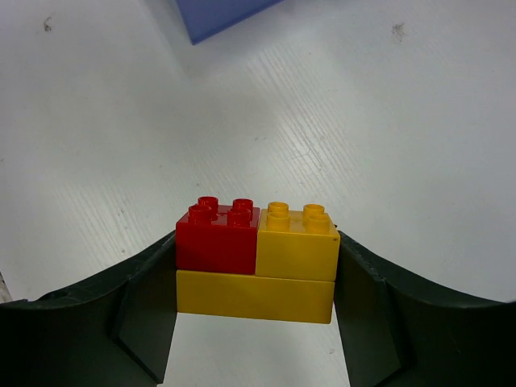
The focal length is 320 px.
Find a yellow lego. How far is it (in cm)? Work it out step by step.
Pixel: (205, 293)
Edges: (177, 290), (332, 303)
Apparent size = sqrt((332 - 177)^2 + (303 - 290)^2) = 156 px
Actual size: about 6.2 cm
Distance = focal length * actual size / apparent size = 320 * 6.2 / 156 = 12.7 cm
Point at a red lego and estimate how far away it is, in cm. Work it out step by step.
Pixel: (215, 235)
Edges: (175, 231), (256, 237)
Apparent size = sqrt((256 - 175)^2 + (237 - 231)^2) = 81 px
Actual size: about 3.1 cm
Distance = focal length * actual size / apparent size = 320 * 3.1 / 81 = 12.2 cm
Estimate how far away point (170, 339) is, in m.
0.122
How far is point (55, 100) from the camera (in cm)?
31.0
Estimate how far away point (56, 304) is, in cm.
6.3
